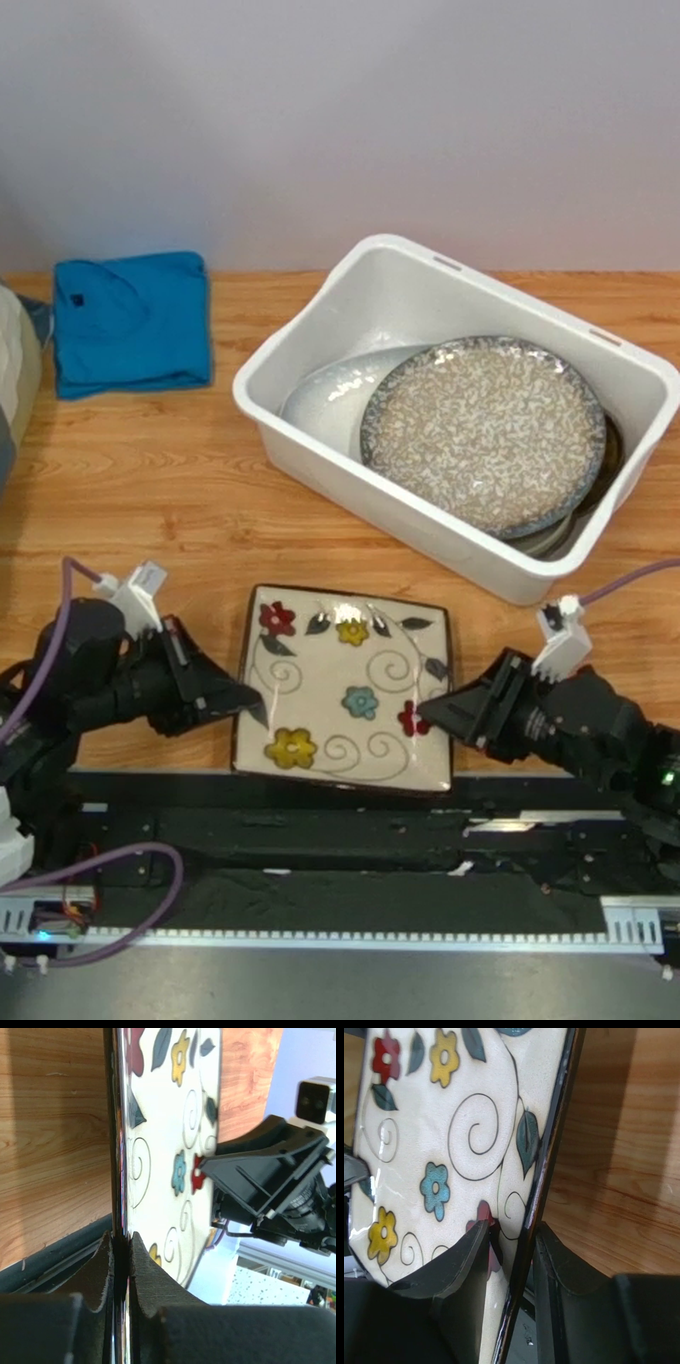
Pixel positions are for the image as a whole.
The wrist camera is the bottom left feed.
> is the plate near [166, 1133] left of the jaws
No.
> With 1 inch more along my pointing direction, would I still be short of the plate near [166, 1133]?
Yes.
